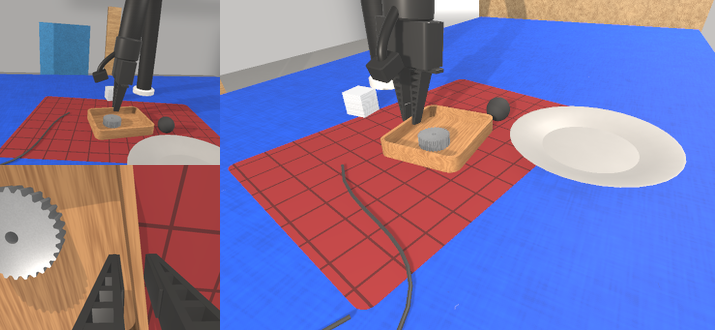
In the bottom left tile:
The distance between the lens and the spot at pixel (46, 230) is 9.4cm.
Measured from the camera, the gear at (26, 225) is 9.2cm away.
Seen from the camera, the tray at (81, 250) lies at a depth of 11.7cm.
